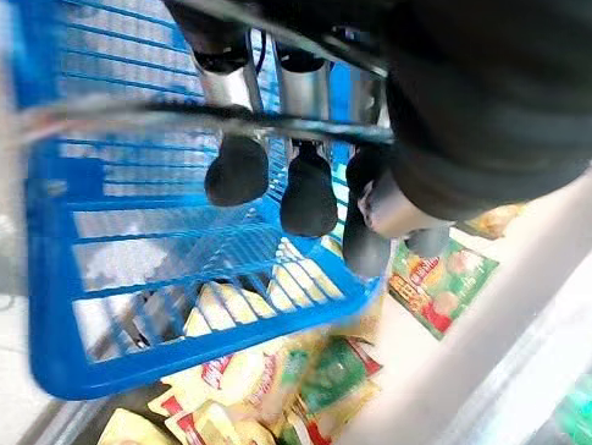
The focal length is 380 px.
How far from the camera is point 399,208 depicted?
95mm

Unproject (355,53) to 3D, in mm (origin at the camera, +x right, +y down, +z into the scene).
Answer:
(16, -44, 101)

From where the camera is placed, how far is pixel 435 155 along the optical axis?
0.069 meters

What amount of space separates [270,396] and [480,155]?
22.22 inches

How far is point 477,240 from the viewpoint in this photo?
59.7cm

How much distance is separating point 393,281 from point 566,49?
0.633m

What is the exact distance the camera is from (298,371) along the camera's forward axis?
56.0 cm

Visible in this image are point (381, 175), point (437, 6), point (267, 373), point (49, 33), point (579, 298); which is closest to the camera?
point (437, 6)

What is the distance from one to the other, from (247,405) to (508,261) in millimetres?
440

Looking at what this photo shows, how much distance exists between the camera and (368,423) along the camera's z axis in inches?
23.08

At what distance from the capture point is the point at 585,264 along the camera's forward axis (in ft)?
0.843

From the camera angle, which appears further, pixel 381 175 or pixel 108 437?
pixel 108 437

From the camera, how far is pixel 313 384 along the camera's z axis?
58.8 cm

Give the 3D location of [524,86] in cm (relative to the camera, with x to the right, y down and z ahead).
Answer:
(3.0, -1.8, 5.0)

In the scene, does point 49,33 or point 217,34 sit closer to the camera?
point 217,34

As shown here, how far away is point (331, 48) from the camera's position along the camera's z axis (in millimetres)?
97

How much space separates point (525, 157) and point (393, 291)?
615 millimetres

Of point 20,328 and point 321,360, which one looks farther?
point 20,328

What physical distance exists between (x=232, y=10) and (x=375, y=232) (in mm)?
69

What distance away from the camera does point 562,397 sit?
25.9cm

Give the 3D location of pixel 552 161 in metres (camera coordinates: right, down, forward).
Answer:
(0.041, -0.010, 0.060)

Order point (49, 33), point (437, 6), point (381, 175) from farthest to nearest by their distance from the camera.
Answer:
point (49, 33) > point (381, 175) > point (437, 6)
